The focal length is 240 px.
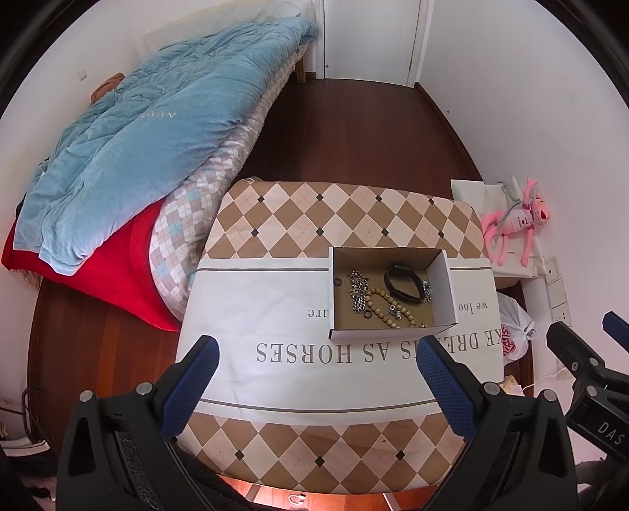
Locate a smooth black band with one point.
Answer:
(405, 283)

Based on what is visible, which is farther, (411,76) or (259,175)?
(411,76)

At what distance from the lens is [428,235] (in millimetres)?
432

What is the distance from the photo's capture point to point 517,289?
0.761 metres

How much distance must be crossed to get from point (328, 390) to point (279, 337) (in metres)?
0.109

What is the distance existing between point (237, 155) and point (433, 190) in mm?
982

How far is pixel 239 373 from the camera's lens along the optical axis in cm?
32.8

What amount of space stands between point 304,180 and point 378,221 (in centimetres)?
77.3

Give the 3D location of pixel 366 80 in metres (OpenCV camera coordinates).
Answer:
(0.481, -1.767, 1.745)

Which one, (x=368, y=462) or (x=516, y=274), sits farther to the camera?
(x=516, y=274)

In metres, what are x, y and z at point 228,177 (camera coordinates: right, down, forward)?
(-0.221, -0.225, 0.549)

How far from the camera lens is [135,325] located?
793mm

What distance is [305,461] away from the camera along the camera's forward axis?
0.267m

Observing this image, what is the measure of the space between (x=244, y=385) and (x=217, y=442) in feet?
0.366

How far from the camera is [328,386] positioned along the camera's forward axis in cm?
32.0

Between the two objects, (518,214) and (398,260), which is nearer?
(398,260)

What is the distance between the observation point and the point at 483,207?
777 millimetres

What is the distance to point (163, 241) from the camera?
1.319ft
